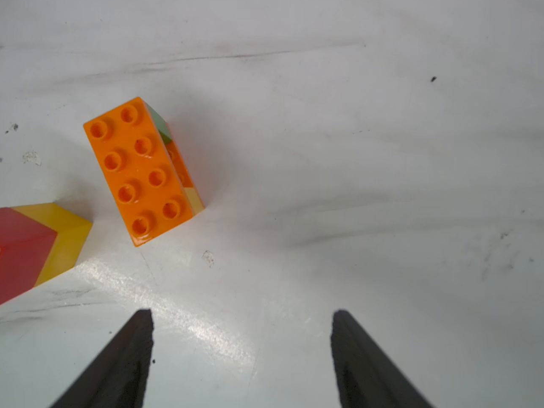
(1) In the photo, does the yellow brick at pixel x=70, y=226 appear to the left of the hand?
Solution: yep
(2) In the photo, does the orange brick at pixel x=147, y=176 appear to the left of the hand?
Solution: yep
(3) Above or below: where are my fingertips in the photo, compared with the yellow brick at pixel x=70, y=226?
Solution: below
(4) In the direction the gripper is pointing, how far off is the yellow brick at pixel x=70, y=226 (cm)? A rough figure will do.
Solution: 8 cm
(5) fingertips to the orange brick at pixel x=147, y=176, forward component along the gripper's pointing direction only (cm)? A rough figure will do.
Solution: 6 cm
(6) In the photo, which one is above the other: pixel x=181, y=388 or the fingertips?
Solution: the fingertips
